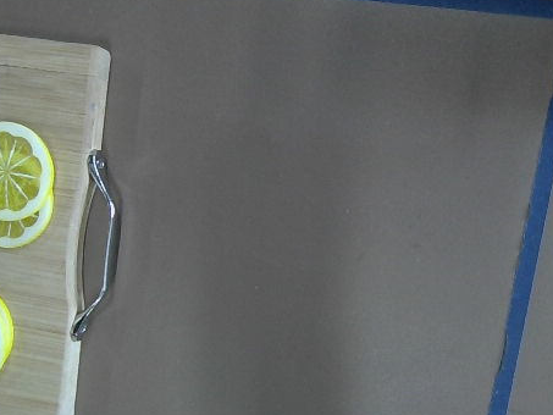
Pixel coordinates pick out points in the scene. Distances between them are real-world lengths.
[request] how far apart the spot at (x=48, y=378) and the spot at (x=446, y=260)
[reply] 0.256 meters
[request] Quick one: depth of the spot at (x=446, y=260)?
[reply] 0.324 meters
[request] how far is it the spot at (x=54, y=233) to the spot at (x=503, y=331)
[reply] 0.273 meters
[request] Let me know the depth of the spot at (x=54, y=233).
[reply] 0.346 meters
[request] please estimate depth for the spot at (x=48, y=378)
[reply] 0.353 meters
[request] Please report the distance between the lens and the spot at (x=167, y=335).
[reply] 0.354 meters
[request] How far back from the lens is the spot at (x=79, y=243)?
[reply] 0.352 meters
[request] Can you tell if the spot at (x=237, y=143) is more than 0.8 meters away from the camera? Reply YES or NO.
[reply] NO
